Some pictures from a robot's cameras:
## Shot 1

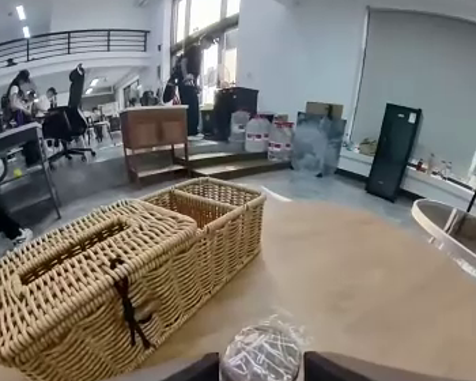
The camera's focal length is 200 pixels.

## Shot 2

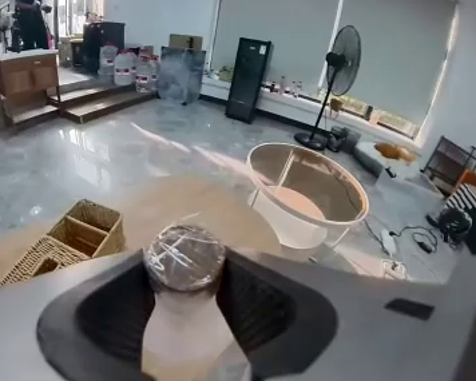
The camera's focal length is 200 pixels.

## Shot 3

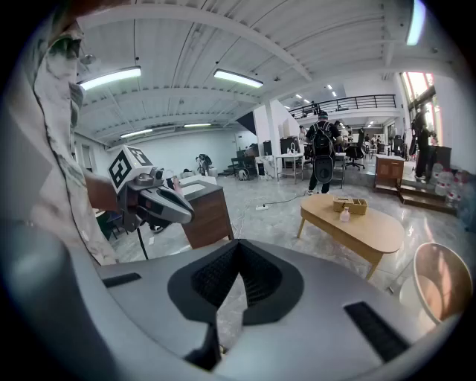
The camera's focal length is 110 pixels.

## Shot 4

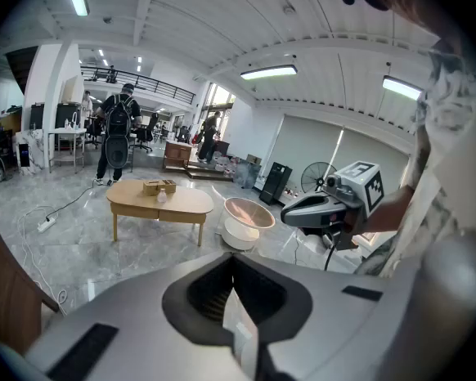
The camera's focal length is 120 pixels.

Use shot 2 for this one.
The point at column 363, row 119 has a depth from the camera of 9.6 feet.
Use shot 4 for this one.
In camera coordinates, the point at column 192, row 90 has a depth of 24.6 feet.
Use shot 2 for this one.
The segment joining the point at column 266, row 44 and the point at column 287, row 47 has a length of 2.5 feet.
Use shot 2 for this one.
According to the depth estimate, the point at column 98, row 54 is 7.4 feet from the camera.
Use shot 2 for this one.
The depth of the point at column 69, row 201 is 3.3 feet.
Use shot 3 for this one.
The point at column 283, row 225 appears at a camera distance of 5.2 feet.
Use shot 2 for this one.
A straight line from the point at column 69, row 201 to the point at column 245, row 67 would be 7.9 feet long.
